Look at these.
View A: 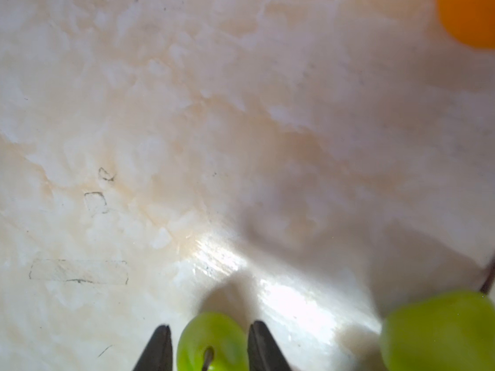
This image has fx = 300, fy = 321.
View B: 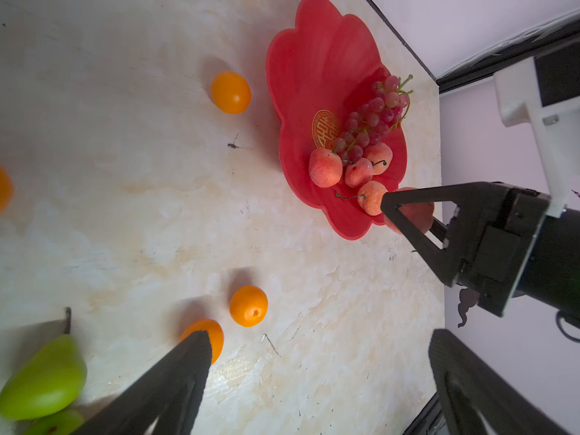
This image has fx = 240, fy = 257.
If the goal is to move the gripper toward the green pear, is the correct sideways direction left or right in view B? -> Left.
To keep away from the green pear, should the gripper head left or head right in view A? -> Left.
